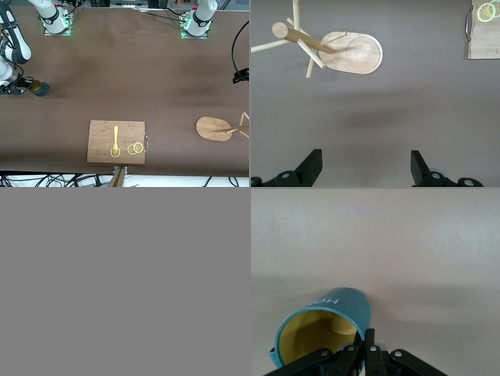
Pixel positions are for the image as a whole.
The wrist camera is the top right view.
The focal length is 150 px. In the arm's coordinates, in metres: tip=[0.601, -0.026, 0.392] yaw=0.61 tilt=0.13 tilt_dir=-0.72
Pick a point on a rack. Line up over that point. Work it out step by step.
Rack: pixel (340, 48)
Going straight down, the gripper lands at: (370, 89)
Offset right in the picture ~ -0.096 m
Offset up in the picture ~ 0.142 m
Picture right, in the arm's axes = (cos(yaw), sin(yaw)) = (cos(0.61), sin(0.61)) = (0.820, 0.573)
Picture up, in the arm's axes = (-sin(yaw), cos(yaw)) = (-0.573, 0.820)
Move = offset right * picture right + offset up * picture up = -0.096 * (0.820, 0.573) + 0.142 * (-0.573, 0.820) = (-0.160, 0.061) m
New position = tip + move = (0.601, -0.026) + (-0.160, 0.061) = (0.441, 0.035) m
Distance to move = sqrt((-0.160)**2 + 0.061**2) = 0.171 m
Lined up to begin with (within 0.02 m)? 0.171 >= 0.02, so no
